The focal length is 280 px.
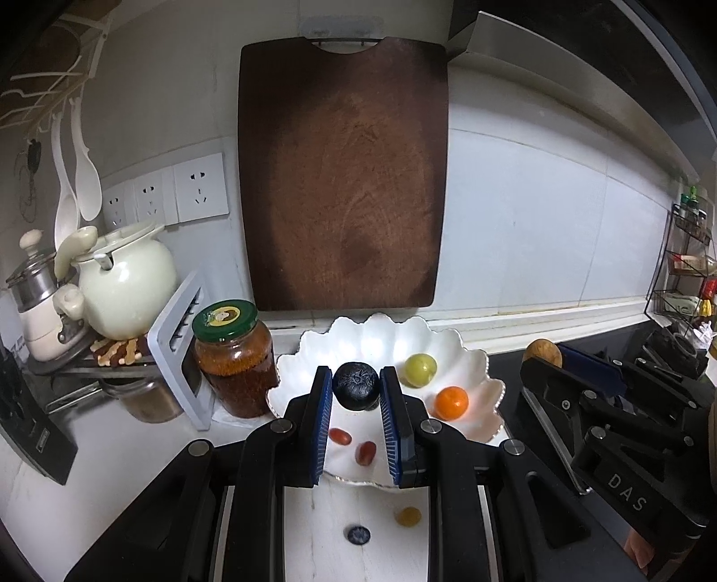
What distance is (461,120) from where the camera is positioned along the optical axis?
30.3 cm

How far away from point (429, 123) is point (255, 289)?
1.078 ft

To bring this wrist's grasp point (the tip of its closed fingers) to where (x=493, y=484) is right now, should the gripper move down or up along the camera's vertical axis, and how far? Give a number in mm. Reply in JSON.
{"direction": "down", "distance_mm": 17}

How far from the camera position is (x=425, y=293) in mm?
398

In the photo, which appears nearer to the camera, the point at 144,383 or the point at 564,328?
the point at 144,383

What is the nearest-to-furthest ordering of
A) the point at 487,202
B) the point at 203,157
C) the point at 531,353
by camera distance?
the point at 531,353 → the point at 203,157 → the point at 487,202

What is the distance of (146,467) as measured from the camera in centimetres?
23.9

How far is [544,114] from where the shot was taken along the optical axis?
28.7 centimetres

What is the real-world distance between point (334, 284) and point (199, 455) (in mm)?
332

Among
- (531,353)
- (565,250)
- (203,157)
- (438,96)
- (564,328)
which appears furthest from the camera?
(564,328)

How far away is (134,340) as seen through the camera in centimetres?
26.9

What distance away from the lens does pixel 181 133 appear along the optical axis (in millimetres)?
277

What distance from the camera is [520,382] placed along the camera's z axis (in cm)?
37.6

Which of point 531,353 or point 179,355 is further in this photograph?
point 179,355

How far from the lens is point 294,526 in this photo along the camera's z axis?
21.2 centimetres

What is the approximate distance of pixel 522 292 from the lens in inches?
18.00

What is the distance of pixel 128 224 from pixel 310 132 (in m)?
0.328

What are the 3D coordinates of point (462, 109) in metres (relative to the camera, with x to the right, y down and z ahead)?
(0.151, -0.274, 0.294)

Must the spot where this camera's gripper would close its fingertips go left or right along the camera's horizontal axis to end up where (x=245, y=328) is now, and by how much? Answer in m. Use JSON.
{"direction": "left", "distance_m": 0.120}

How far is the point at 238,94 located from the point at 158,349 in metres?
0.332

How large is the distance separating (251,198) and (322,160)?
0.339 ft

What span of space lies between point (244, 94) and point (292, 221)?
188 millimetres

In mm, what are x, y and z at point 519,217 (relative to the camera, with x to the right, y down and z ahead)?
(273, -143, 382)

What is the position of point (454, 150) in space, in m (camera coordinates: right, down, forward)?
(0.140, -0.217, 0.327)

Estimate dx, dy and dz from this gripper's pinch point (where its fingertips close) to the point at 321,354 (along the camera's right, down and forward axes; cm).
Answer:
(-4.8, 3.9, 26.5)

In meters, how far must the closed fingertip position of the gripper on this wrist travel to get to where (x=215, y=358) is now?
0.216
